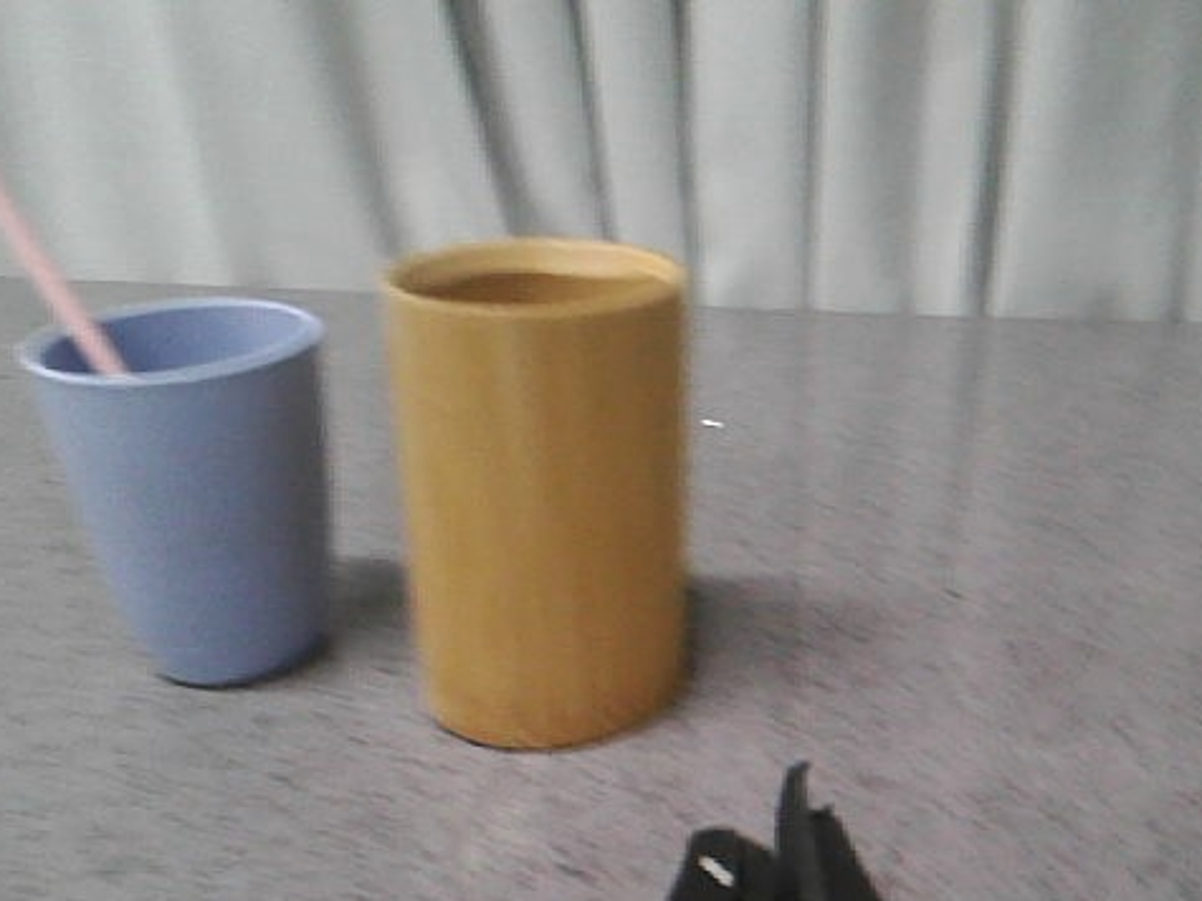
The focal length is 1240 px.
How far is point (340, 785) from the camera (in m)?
0.345
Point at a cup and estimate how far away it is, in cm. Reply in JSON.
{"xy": [188, 456], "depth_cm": 34.5}
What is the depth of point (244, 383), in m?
0.345
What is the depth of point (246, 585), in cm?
37.3
